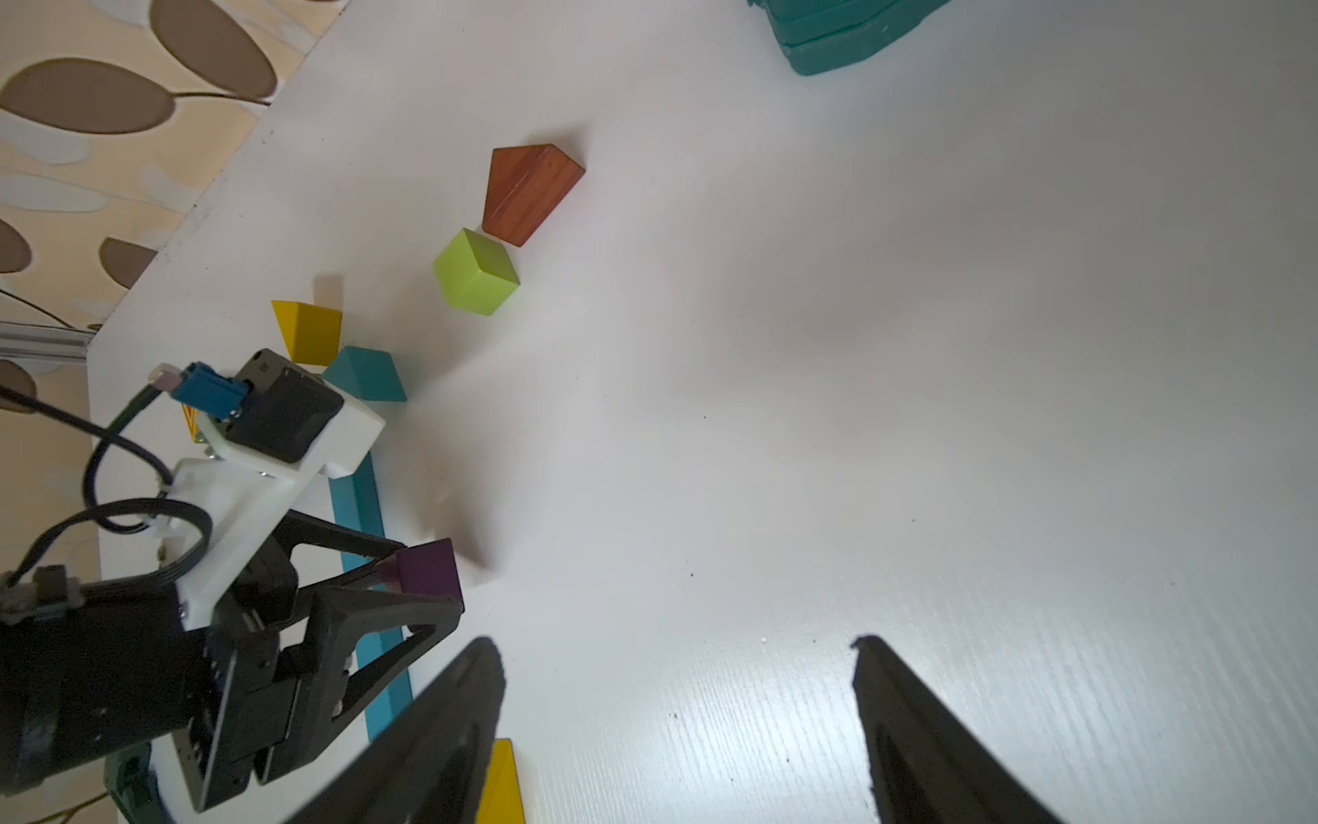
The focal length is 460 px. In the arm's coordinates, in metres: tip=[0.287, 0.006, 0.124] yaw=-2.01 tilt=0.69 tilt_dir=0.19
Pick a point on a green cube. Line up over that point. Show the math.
Green cube: at (476, 273)
Spot straight below the gripper: (788, 548)
Offset right in the picture ≈ -0.162 m
Offset up in the picture ≈ 0.129 m
Picture right, in the arm's axes = (cos(yaw), sin(yaw)) = (cos(-2.01), sin(-2.01)) = (-0.425, -0.905)
Picture up, in the arm's axes = (-sin(yaw), cos(yaw)) = (0.905, -0.425)
Move = offset right × picture right + offset up × picture up = -0.162 × (-0.425, -0.905) + 0.129 × (0.905, -0.425) = (0.186, 0.092) m
New position = tip + move = (0.287, 0.006) + (0.186, 0.092) = (0.473, 0.098) m
Length of the move = √(0.186² + 0.092²) = 0.208 m
Lined up to begin with (within 0.02 m)? 0.208 ≥ 0.02, so no
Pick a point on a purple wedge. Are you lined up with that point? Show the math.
Purple wedge: at (423, 568)
Spot straight below the gripper: (788, 548)
Offset right in the picture ≈ -0.190 m
Offset up in the picture ≈ -0.022 m
Picture right, in the arm's axes = (cos(yaw), sin(yaw)) = (cos(-2.01), sin(-2.01)) = (-0.425, -0.905)
Picture up, in the arm's axes = (-sin(yaw), cos(yaw)) = (0.905, -0.425)
Move = offset right × picture right + offset up × picture up = -0.190 × (-0.425, -0.905) + (-0.022) × (0.905, -0.425) = (0.061, 0.181) m
New position = tip + move = (0.287, 0.006) + (0.061, 0.181) = (0.348, 0.187) m
Length of the move = √(0.061² + 0.181²) = 0.191 m
Lined up (within 0.02 m)? 0.191 ≥ 0.02, so no
